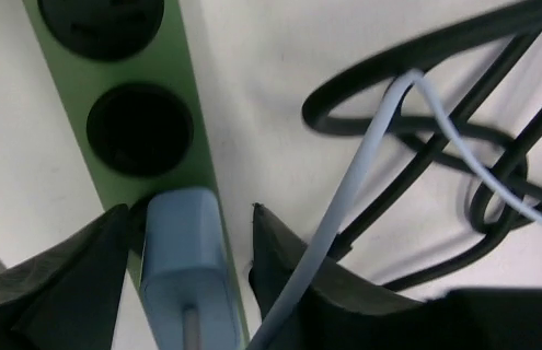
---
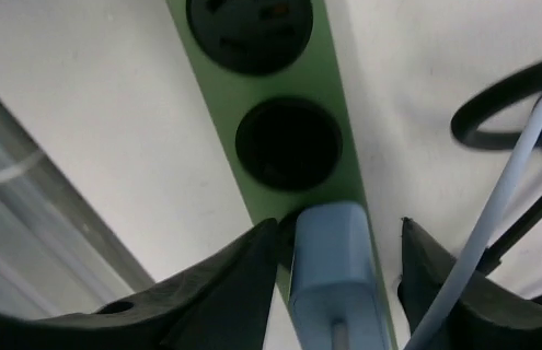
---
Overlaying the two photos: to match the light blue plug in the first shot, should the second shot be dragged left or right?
left
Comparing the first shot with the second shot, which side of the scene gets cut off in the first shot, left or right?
left
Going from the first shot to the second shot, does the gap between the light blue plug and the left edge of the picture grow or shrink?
grow
